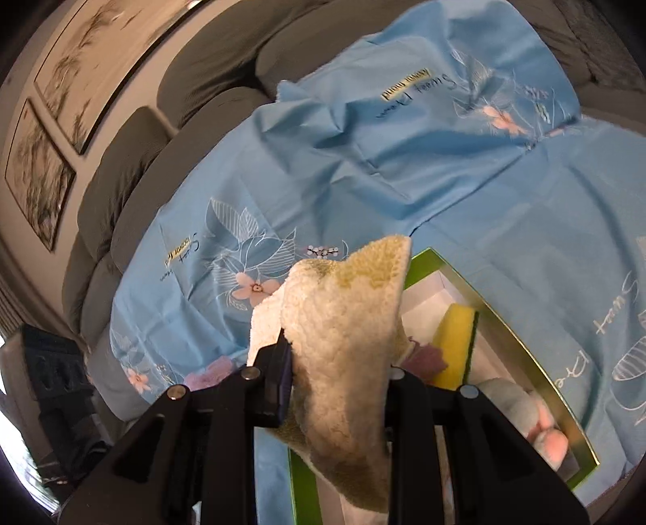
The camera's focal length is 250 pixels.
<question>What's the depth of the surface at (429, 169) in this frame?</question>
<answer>37.5 centimeters.</answer>
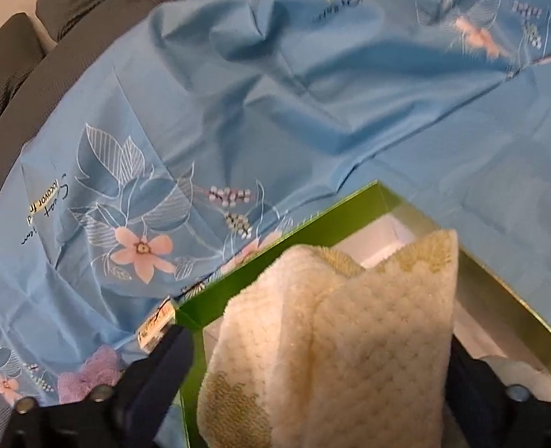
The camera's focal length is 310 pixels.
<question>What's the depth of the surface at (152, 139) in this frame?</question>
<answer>33.9 centimeters.</answer>
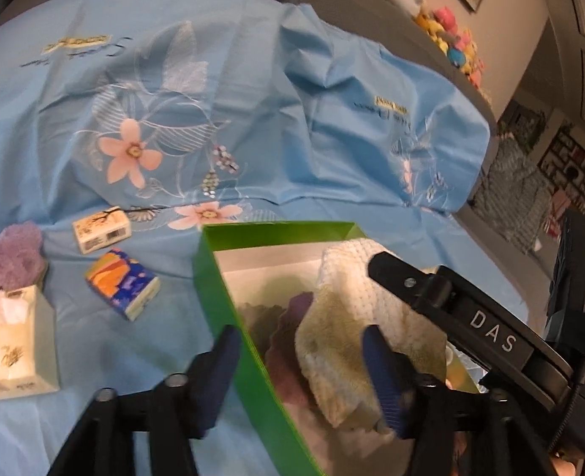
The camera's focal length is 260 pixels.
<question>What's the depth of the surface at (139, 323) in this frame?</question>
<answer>21.2 centimeters.</answer>
